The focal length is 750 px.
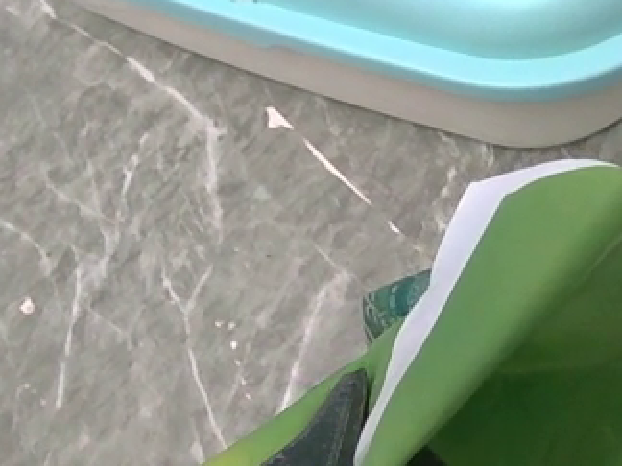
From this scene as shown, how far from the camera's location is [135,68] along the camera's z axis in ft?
1.659

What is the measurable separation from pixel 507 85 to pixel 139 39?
0.987ft

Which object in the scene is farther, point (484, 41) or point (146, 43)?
point (146, 43)

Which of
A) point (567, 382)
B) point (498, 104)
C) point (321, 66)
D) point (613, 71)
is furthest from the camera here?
point (321, 66)

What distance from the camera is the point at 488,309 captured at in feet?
0.324

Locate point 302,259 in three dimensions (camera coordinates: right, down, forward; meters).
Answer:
(-0.004, 0.015, 0.397)

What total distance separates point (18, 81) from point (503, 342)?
504 millimetres

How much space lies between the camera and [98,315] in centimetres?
42.8

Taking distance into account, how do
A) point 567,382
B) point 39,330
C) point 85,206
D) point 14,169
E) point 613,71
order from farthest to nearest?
1. point 14,169
2. point 85,206
3. point 39,330
4. point 613,71
5. point 567,382

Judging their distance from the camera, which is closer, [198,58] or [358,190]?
[358,190]

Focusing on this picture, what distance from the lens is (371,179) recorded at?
405mm

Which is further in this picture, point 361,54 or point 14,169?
point 14,169

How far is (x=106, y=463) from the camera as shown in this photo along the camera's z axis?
38.5 cm

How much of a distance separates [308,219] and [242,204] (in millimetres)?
42

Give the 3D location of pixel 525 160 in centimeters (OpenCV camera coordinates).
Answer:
(10.9, -3.7, 37.7)

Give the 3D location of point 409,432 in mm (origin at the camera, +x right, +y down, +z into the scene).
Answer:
(13, 25, 93)

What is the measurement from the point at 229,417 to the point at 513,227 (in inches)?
11.54

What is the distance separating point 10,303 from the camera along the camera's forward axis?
45.3cm

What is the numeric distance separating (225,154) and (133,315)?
10.5 centimetres

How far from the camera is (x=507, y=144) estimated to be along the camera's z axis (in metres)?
0.371

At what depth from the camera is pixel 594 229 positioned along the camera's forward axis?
103 millimetres

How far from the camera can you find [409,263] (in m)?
0.375

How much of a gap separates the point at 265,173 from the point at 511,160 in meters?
0.137
